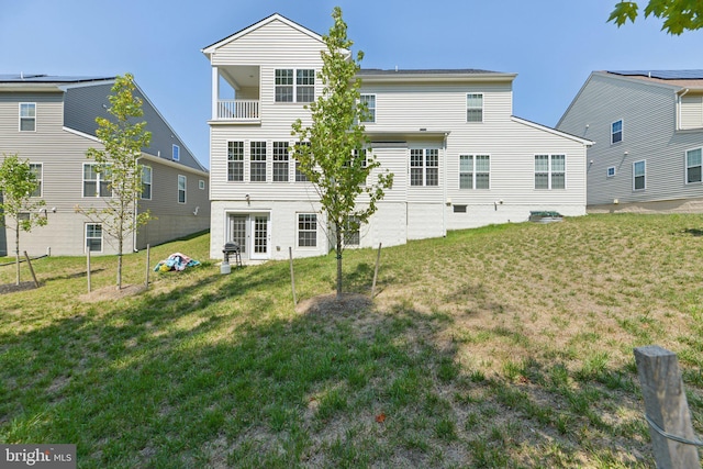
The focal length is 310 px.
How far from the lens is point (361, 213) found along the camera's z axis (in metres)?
7.18

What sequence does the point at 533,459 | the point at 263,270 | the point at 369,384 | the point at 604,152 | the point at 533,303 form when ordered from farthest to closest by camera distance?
the point at 604,152 → the point at 263,270 → the point at 533,303 → the point at 369,384 → the point at 533,459

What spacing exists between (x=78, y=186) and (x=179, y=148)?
8769 millimetres

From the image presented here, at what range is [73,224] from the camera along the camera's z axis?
17312mm

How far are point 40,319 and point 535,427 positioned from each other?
9.66 metres

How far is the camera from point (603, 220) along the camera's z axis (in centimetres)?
1473

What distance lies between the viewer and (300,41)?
46.4 feet

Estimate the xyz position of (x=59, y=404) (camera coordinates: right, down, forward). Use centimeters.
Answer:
(-345, 201, 366)

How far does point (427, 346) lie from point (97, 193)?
2030cm

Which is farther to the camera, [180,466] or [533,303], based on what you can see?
[533,303]

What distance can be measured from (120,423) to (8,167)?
1233cm

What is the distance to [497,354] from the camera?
4.25 metres

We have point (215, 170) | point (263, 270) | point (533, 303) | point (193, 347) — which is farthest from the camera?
point (215, 170)

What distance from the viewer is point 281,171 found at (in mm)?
14281

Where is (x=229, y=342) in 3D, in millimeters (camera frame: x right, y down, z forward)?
(-2082, 1830, 5270)

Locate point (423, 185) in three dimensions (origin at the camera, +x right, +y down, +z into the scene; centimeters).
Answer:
(368, -253, 1587)

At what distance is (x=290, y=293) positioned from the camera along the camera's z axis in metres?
7.95

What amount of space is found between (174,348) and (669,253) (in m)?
12.1

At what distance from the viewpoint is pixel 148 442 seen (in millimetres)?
3002

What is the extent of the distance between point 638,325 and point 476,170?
547 inches

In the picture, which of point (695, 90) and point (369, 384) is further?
point (695, 90)

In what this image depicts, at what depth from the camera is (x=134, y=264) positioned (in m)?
14.0

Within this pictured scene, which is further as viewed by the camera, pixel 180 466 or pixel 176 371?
pixel 176 371
